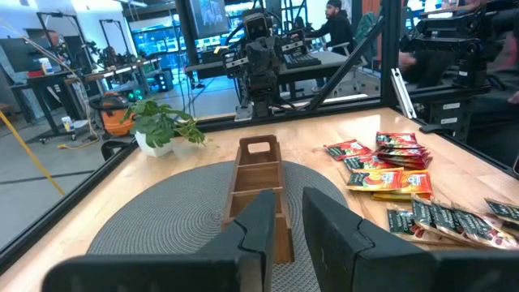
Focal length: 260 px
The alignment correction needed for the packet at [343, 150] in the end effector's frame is 14.9 cm to the right and 12.4 cm down.
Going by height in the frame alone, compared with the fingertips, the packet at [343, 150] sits higher.
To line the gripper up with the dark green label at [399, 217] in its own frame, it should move 16.3 cm to the right and 13.9 cm down.
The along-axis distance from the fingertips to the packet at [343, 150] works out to 39.1 cm.
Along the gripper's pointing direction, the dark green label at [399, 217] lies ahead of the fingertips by 18.5 cm.
